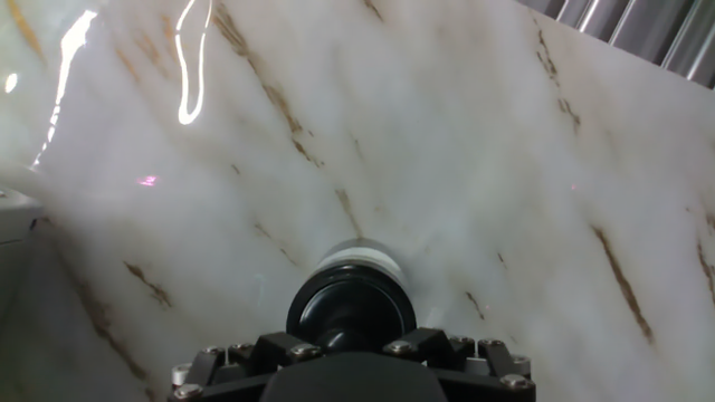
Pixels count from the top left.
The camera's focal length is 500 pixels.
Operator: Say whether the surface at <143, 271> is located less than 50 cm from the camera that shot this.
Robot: Yes.
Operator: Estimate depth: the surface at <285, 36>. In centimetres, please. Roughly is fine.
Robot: Around 35 cm.
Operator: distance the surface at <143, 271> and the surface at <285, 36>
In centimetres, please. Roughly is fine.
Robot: Around 19 cm.
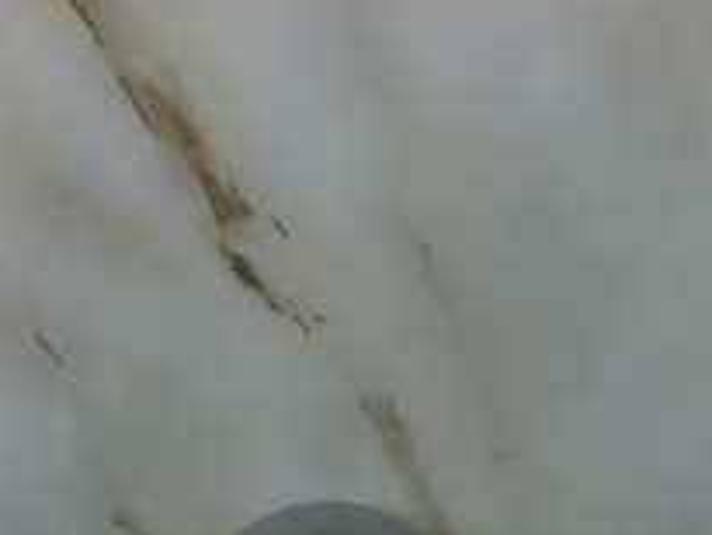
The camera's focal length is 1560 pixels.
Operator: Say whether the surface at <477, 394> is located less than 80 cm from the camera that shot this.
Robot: Yes.
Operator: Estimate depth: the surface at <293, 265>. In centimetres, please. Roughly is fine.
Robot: Around 35 cm.
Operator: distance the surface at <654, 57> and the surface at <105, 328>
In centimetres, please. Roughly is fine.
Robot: Around 13 cm.
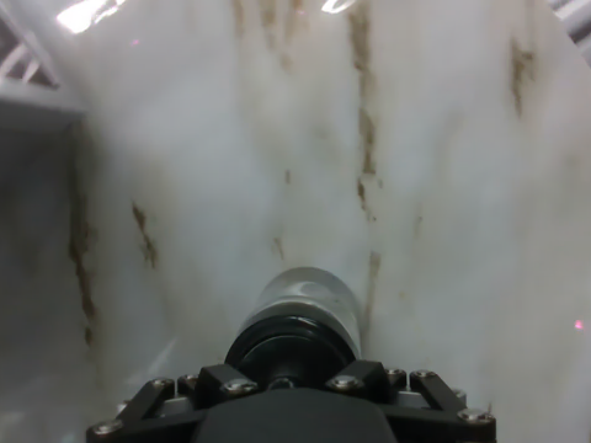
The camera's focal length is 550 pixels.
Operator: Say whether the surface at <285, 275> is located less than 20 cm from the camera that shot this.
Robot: No.
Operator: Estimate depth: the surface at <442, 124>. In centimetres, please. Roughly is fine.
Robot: Around 34 cm.
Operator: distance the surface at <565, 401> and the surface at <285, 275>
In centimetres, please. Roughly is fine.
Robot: Around 19 cm.
